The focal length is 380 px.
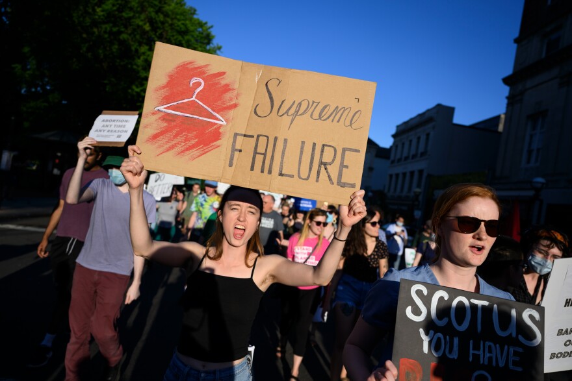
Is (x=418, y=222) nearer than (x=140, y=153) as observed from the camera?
No

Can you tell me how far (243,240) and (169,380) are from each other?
2.97ft

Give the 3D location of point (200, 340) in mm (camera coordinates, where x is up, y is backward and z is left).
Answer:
(-878, -2236, 500)

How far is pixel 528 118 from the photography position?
19.8 metres

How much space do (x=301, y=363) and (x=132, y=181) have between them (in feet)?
11.5

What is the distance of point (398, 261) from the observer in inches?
373

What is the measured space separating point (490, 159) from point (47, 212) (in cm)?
3317

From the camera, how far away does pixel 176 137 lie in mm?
2223

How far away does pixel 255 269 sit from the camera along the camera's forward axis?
243cm

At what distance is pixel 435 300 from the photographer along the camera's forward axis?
165 cm

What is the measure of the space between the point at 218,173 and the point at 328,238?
396 cm

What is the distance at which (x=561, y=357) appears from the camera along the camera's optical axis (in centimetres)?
223

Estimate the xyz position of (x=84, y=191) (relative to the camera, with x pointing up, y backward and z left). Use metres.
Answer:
(-0.01, -3.42, 1.81)

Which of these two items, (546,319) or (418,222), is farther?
(418,222)

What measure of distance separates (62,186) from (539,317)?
4465 millimetres

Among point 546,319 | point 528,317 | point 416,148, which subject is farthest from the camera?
point 416,148

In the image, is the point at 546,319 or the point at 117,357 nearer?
the point at 546,319

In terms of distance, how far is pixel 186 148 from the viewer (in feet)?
7.29

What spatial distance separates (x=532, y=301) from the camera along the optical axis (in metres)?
3.16

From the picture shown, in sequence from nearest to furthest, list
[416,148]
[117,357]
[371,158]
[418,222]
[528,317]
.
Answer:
1. [528,317]
2. [117,357]
3. [418,222]
4. [416,148]
5. [371,158]

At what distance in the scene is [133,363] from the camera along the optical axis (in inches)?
157

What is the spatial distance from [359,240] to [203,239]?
220 centimetres

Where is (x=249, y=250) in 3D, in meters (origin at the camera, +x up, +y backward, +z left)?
(-0.39, -2.49, 0.24)
